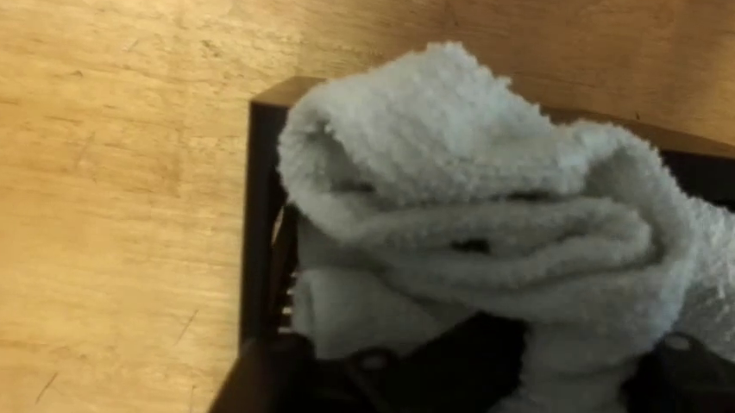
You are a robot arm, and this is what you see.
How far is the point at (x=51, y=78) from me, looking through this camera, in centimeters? ~26 cm
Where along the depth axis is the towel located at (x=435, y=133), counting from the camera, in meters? ~0.13 m
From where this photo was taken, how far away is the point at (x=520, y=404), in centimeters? ~13 cm
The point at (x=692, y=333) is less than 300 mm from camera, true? yes
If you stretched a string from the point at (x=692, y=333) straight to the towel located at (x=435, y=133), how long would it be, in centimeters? ~8 cm
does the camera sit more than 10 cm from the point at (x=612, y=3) yes
